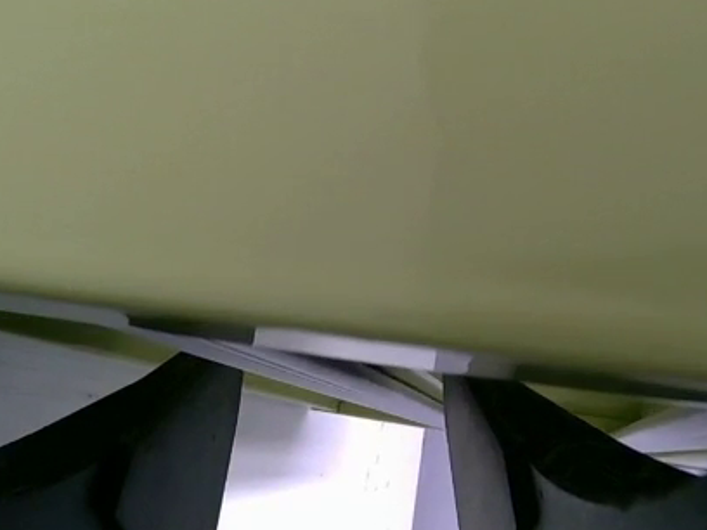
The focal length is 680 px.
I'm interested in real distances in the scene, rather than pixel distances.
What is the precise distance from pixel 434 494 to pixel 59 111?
2.073 ft

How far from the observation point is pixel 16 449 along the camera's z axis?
0.268ft

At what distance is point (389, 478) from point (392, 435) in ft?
0.105

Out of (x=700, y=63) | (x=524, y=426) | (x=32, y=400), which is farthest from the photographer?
(x=32, y=400)

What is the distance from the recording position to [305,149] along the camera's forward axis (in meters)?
0.054

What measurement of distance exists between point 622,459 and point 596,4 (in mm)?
51

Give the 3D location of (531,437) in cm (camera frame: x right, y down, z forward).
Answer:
(2.3, 2.2, 8.6)

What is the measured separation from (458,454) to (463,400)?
12 mm

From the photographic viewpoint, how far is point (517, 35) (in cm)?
5.2

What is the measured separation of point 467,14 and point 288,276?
25 millimetres

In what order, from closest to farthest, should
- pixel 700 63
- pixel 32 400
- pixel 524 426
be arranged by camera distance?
pixel 700 63, pixel 524 426, pixel 32 400

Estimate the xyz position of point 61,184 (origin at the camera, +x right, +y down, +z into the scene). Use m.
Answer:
(-0.024, -0.007, 0.056)

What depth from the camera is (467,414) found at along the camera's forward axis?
107 millimetres

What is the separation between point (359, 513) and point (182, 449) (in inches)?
13.90

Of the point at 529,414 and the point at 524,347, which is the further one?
the point at 529,414

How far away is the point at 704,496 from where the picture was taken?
0.039 m

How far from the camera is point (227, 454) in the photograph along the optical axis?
13.4 cm

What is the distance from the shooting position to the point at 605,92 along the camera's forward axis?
0.165ft

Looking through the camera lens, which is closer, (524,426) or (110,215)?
(110,215)

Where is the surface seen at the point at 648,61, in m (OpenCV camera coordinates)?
(0.022, -0.015, 0.050)

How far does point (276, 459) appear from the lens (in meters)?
0.289

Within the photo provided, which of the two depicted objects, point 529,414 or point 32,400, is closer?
point 529,414

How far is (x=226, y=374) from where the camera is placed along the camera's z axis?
132 mm
